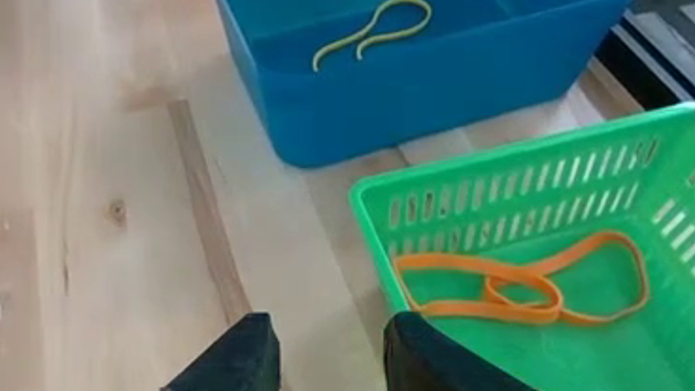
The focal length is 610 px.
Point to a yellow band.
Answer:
(372,29)

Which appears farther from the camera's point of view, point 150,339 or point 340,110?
point 340,110

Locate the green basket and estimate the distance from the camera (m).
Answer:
(626, 263), 0.276 m

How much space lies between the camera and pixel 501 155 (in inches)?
9.48

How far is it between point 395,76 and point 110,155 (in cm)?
15.1

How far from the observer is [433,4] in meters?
0.395

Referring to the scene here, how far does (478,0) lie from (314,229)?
199 mm

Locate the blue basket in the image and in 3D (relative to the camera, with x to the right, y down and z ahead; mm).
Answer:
[437,17], at (53, -107, 387)

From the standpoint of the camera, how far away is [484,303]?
0.253 m

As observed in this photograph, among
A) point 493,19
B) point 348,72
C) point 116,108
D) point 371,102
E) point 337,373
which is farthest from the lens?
point 493,19

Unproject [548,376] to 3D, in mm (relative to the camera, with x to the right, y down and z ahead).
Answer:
(77, 70, 242)

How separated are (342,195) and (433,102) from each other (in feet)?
0.202

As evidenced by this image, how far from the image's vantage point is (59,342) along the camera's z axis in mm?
244

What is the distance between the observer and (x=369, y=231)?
217mm

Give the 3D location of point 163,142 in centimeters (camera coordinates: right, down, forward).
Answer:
(-9.7, -2.8, 31.9)

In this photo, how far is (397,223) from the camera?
0.246 m

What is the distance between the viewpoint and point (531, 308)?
9.88 inches

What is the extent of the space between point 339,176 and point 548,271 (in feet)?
0.346

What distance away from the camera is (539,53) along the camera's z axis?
0.303 meters

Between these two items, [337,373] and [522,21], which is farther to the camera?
[522,21]
